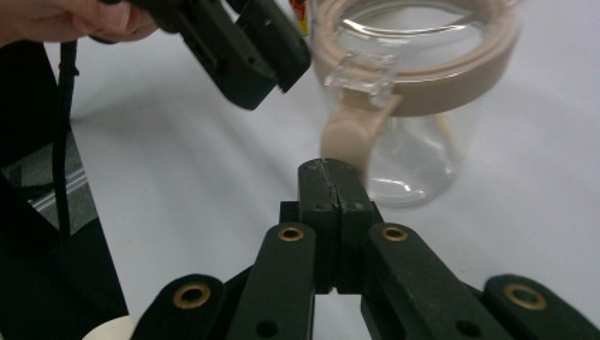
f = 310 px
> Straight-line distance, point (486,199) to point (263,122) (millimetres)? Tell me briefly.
Around 156 mm, point to point.
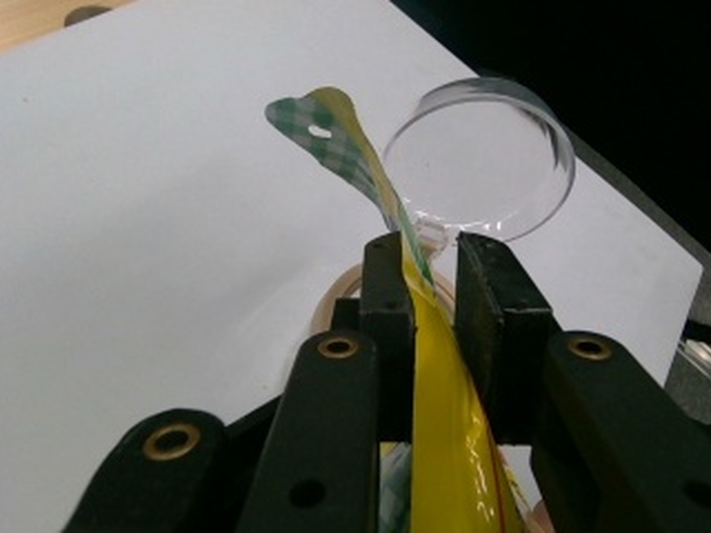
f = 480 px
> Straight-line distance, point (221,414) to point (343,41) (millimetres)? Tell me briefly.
Around 327 mm, point to point.
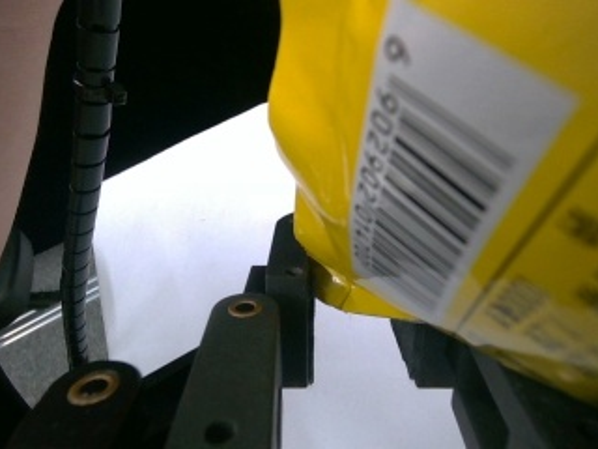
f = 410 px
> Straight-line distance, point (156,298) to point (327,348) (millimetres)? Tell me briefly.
Around 123 mm, point to point.
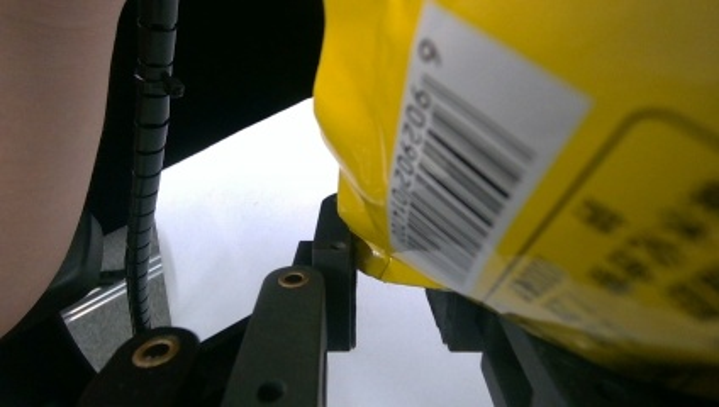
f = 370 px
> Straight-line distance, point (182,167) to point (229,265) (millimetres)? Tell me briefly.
Around 145 mm, point to point.
